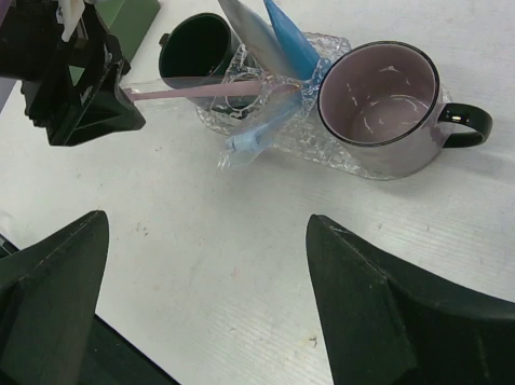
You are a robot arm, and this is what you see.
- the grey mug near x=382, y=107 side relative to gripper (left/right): right
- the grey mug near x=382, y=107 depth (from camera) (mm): 391
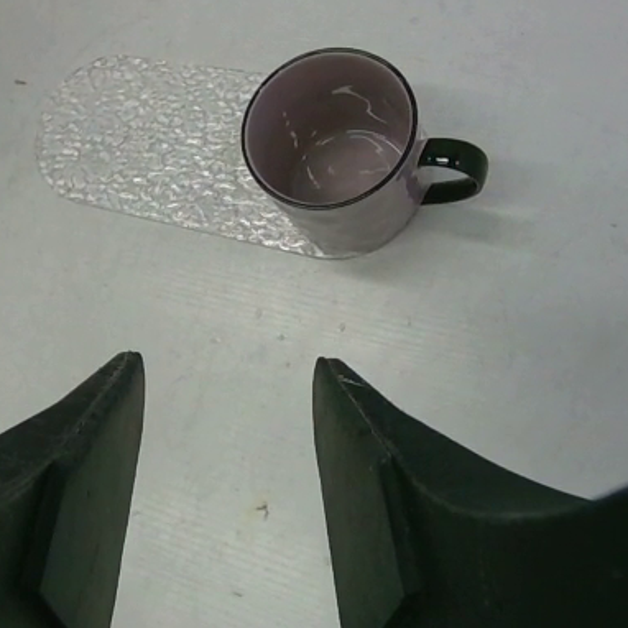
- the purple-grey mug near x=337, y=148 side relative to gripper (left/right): right
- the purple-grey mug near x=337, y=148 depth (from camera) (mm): 398
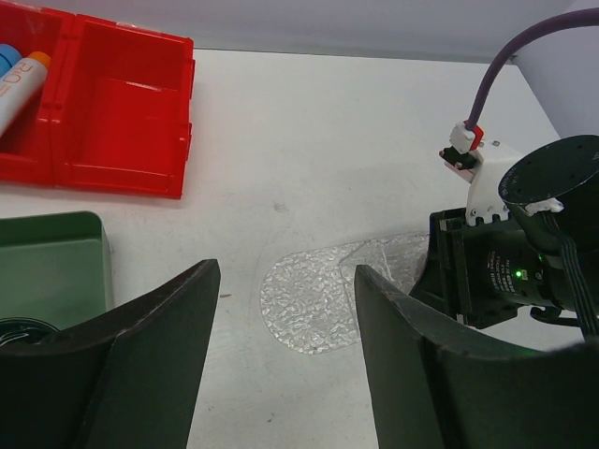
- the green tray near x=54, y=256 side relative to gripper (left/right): left
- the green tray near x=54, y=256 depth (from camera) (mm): 355
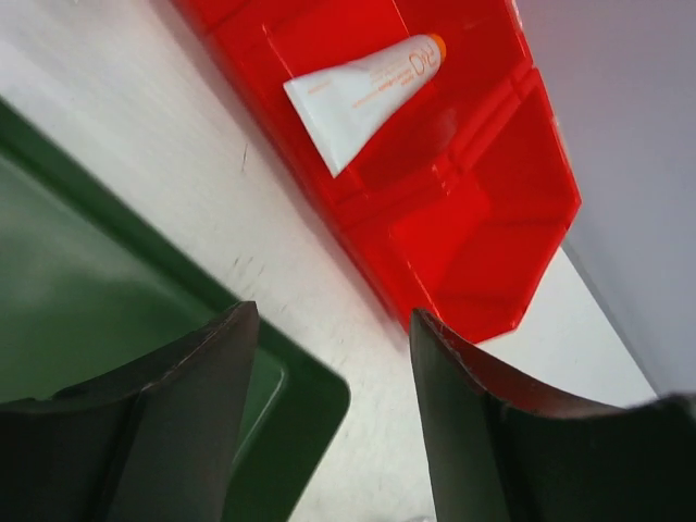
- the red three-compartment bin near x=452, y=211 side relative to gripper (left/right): right
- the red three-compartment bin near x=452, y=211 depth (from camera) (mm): 362
